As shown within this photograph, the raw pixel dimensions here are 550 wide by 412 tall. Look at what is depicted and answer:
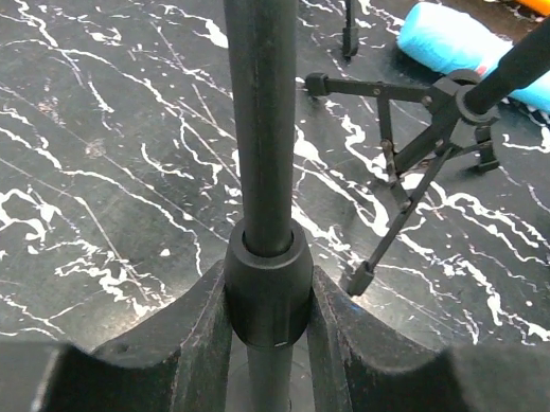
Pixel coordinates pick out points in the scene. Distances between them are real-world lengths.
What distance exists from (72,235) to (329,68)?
8.76 inches

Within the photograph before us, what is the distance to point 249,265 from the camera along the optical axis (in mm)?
102

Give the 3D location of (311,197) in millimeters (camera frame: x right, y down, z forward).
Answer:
(25, -6, 290)

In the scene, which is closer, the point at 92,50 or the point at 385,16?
the point at 92,50

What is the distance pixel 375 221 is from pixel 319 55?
140mm

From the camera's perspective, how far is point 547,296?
30.8 centimetres

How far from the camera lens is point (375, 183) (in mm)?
306

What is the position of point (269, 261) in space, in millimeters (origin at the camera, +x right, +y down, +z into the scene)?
(-1, 14, 103)

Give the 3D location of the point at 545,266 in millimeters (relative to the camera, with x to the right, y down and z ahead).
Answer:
(209, 47, 316)

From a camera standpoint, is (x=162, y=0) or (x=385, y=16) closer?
(x=162, y=0)

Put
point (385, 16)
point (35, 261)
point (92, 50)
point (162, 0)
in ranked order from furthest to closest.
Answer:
point (385, 16), point (162, 0), point (92, 50), point (35, 261)

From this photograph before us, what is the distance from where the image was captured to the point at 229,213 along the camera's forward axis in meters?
0.273

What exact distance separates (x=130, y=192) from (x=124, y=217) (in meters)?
0.017

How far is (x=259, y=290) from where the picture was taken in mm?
106

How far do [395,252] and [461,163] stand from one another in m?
0.099

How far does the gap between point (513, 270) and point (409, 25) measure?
20.4cm

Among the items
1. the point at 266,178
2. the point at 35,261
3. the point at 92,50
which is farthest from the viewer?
the point at 92,50

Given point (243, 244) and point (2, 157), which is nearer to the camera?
point (243, 244)

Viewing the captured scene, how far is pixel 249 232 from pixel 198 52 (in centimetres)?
24.4

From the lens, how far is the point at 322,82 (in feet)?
0.980

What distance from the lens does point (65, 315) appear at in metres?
0.232

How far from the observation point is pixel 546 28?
16.7 centimetres

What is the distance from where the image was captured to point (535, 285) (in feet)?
1.012
